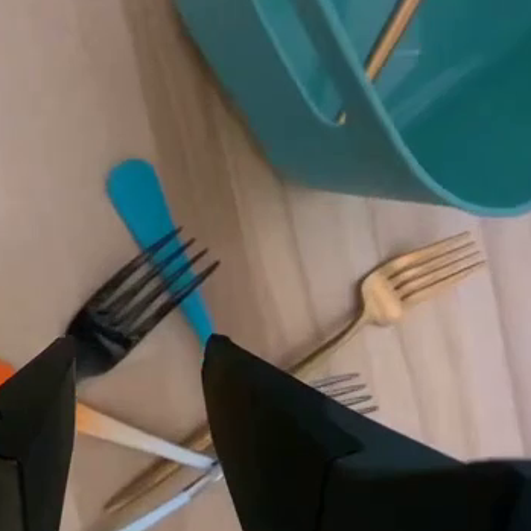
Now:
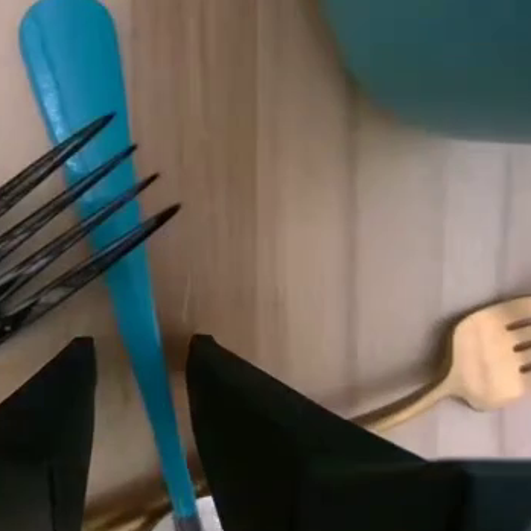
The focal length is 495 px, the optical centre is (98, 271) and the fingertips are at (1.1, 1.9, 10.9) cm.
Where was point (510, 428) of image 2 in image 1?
[405, 333]
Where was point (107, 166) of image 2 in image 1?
[171, 251]
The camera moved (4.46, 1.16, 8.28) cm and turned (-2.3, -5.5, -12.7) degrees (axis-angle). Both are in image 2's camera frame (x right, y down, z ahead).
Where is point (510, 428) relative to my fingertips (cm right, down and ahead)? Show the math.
Same point in image 1: (405, 333)
Lens distortion: small
Without the rotation = (405, 333) rotated by (2.3, 5.5, 12.7) degrees = (451, 392)
Parallax in x = 451 - 510 = -59 px
Pixels from centre = 451 - 98 = 353 px
Depth = (focal length · move right - pixels from centre · move ahead) / parallax = (495 · 4.46 - 353 · 8.28) / (-59) = (2207.7 - 2922.84) / (-59) = -715.14 / (-59) = 12.1 cm
Right of the camera = (x - centre x) · depth / focal length = (510 - 98) · 12.1 / 495 = 10.1 cm
Down from the camera = (y - centre y) · depth / focal length = (428 - 271) · 12.1 / 495 = 3.8 cm
Offset = (right, down, depth) - fingertips = (10.1, 3.8, 12.1) - (1.1, 1.9, 10.9) = (9.0, 1.9, 1.2) cm
Between the fingers? no
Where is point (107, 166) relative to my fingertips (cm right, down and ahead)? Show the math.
Same point in image 1: (171, 251)
Lens distortion: small
Without the rotation = (171, 251) rotated by (2.3, 5.5, 12.7) degrees = (225, 253)
Parallax in x = 225 - 107 = 118 px
Pixels from centre = 225 - 98 = 127 px
Depth = (focal length · move right - pixels from centre · move ahead) / parallax = (495 · 4.46 - 127 · 8.28) / 118 = (2207.7 - 1051.56) / 118 = 1156.14 / 118 = 9.8 cm
Right of the camera = (x - centre x) · depth / focal length = (107 - 98) · 9.8 / 495 = 0.2 cm
Down from the camera = (y - centre y) · depth / focal length = (166 - 271) · 9.8 / 495 = -2.1 cm
Offset = (right, down, depth) - fingertips = (0.2, -2.1, 9.8) - (1.1, 1.9, 10.9) = (-0.9, -4.0, -1.1) cm
Between the fingers? no
